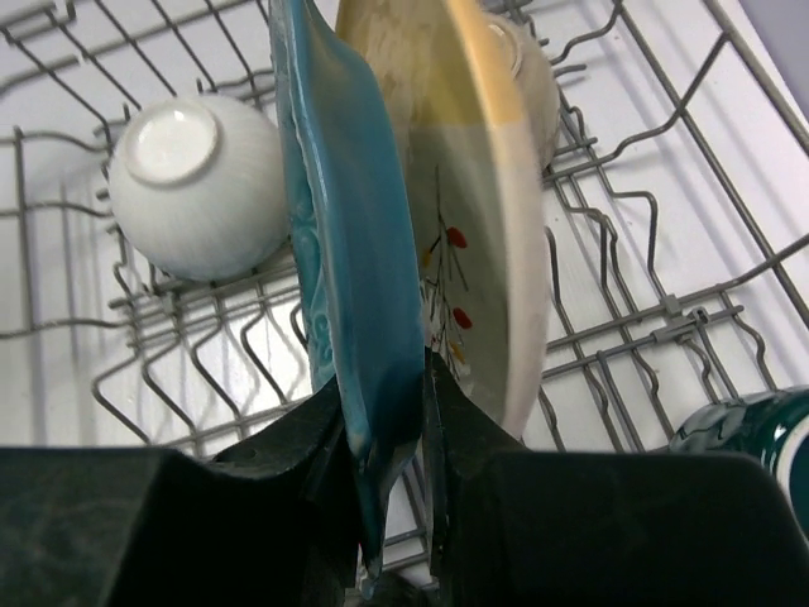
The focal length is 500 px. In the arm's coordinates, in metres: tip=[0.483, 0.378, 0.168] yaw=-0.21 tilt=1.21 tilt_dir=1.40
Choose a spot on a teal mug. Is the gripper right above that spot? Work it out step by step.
Teal mug: at (762, 426)
Where the gripper would land: (396, 362)
Offset right in the image ~ 0.132 m
Offset up in the image ~ -0.015 m
Image right, in the arm's axes = (cos(yaw), sin(yaw)) = (cos(-0.21), sin(-0.21)) = (0.978, -0.208)
Image up, in the arm's axes = (-sin(yaw), cos(yaw)) = (0.208, 0.978)
Move = offset right * image right + offset up * image up = 0.132 * (0.978, -0.208) + (-0.015) * (0.208, 0.978) = (0.126, -0.042) m
New position = tip + move = (0.483, 0.378) + (0.126, -0.042) = (0.609, 0.336) m
Distance to move = sqrt(0.126**2 + (-0.042)**2) = 0.133 m
Lined up (within 0.02 m)? 0.133 >= 0.02, so no
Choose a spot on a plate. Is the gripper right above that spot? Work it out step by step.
Plate: at (434, 56)
Where the gripper would land: (396, 362)
Offset right in the image ~ 0.014 m
Offset up in the image ~ 0.086 m
Image right, in the arm's axes = (cos(yaw), sin(yaw)) = (cos(-0.21), sin(-0.21)) = (0.978, -0.208)
Image up, in the arm's axes = (-sin(yaw), cos(yaw)) = (0.208, 0.978)
Move = offset right * image right + offset up * image up = 0.014 * (0.978, -0.208) + 0.086 * (0.208, 0.978) = (0.032, 0.081) m
New position = tip + move = (0.483, 0.378) + (0.032, 0.081) = (0.515, 0.459) m
Distance to move = sqrt(0.032**2 + 0.081**2) = 0.087 m
Lined up (within 0.02 m)? 0.087 >= 0.02, so no
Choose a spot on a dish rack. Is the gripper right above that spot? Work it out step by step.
Dish rack: at (678, 173)
Where the gripper would land: (396, 362)
Offset right in the image ~ 0.158 m
Offset up in the image ~ 0.147 m
Image right, in the arm's axes = (cos(yaw), sin(yaw)) = (cos(-0.21), sin(-0.21)) = (0.978, -0.208)
Image up, in the arm's axes = (-sin(yaw), cos(yaw)) = (0.208, 0.978)
Move = offset right * image right + offset up * image up = 0.158 * (0.978, -0.208) + 0.147 * (0.208, 0.978) = (0.185, 0.111) m
New position = tip + move = (0.483, 0.378) + (0.185, 0.111) = (0.668, 0.489) m
Distance to move = sqrt(0.185**2 + 0.111**2) = 0.216 m
Lined up (within 0.02 m)? 0.216 >= 0.02, so no
